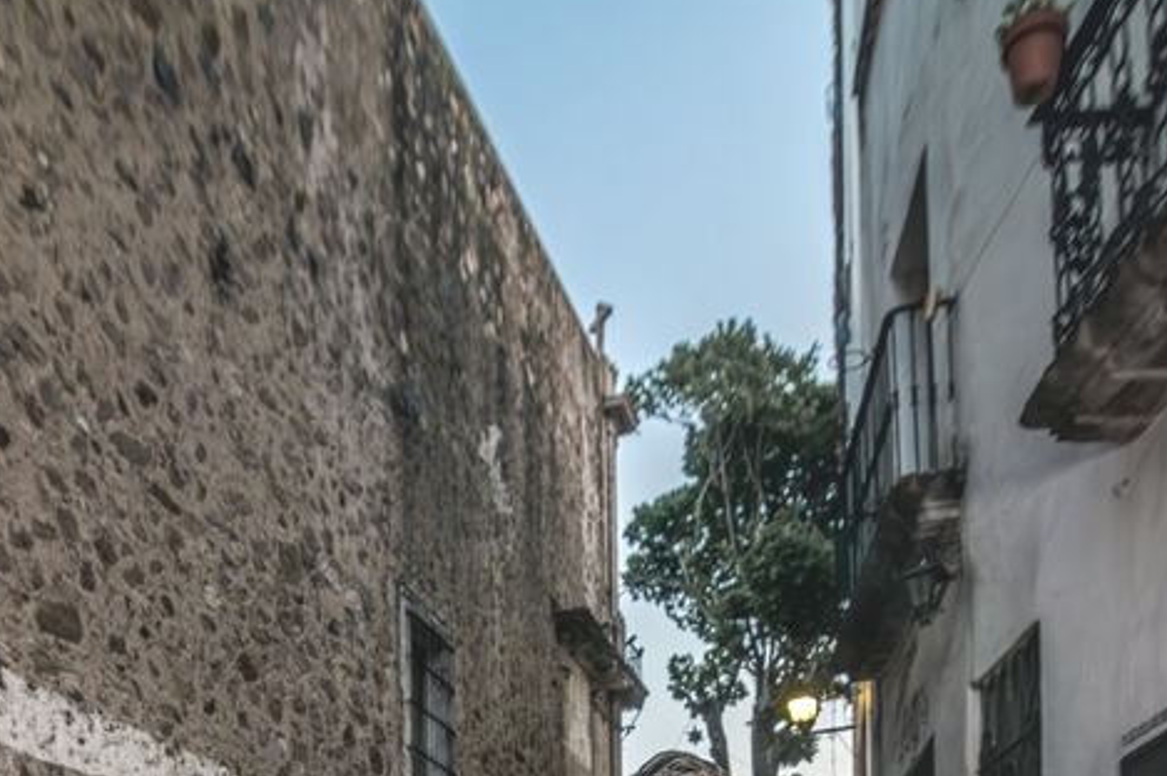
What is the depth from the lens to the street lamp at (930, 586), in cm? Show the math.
Edge pixels: (927, 557), (927, 621)
Real size across the line of sight: about 34.5 cm
Apparent size = 621 - 557 = 64 px
Focal length: about 1750 px
Depth = focal length * real size / apparent size = 1750 * 34.5 / 64 = 943.4 cm
